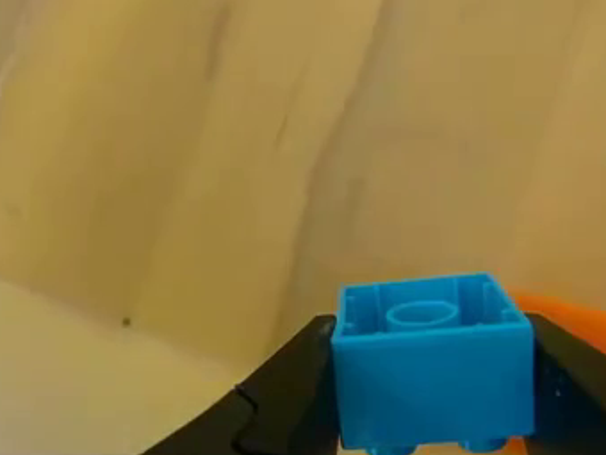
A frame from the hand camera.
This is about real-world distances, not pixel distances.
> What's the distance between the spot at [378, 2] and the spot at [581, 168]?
3 inches
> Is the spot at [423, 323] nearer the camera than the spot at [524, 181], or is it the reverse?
The spot at [423, 323]
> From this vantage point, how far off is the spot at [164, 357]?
6 inches
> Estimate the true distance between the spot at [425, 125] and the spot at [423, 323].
3 inches
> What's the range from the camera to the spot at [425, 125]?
6 inches
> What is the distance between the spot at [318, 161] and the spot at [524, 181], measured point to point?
2 inches
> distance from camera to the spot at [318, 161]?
6 inches
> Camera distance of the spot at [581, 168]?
6 inches
